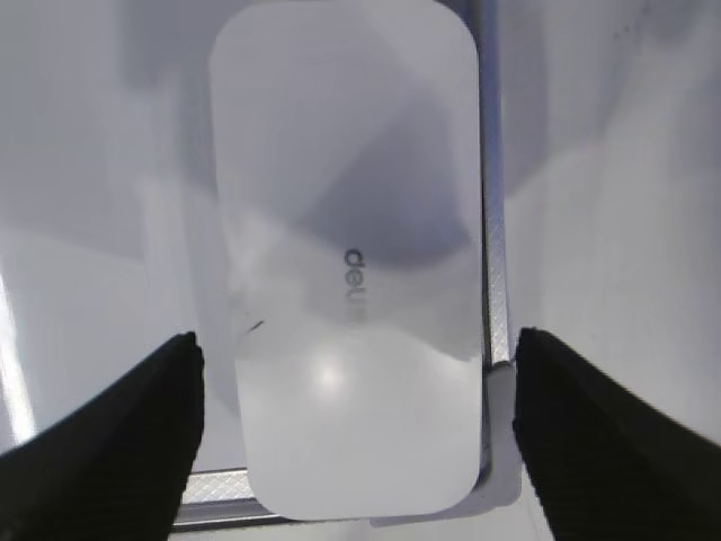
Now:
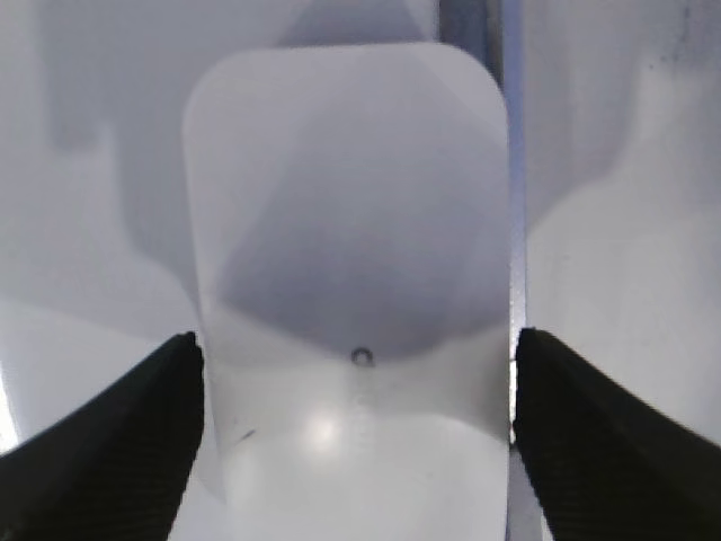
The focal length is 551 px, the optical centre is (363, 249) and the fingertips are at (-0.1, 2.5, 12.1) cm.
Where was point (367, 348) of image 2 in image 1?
[358, 250]
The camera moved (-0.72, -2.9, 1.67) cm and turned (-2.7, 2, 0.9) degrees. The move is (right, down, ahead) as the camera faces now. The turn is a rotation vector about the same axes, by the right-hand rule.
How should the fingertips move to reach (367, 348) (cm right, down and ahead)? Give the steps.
Same point in image 1: (358, 250)
Lens distortion: small
Corrected for the turn = (358, 250) rotated by (2.7, -2, -0.9) degrees = (339, 224)
Parallax in y = 224 − 348 = -124 px
Pixels from centre = 224 − 249 = -25 px
Depth = (focal length × move down − pixels from centre × move ahead) ÷ parallax = (551 × (-2.9) − (-25) × 1.67) ÷ (-124) = (-1597.9 − (-41.75)) ÷ (-124) = -1556.15 ÷ (-124) = 12.5 cm
Right of the camera = (x − centre x) × depth ÷ focal length = (367 − 363) × 12.5 ÷ 551 = 0.1 cm
Down from the camera = (y − centre y) × depth ÷ focal length = (348 − 249) × 12.5 ÷ 551 = 2.2 cm
Offset = (right, down, depth) − fingertips = (0.1, 2.2, 12.5) − (-0.1, 2.5, 12.1) = (0.2, -0.3, 0.4) cm
Between the fingers? maybe
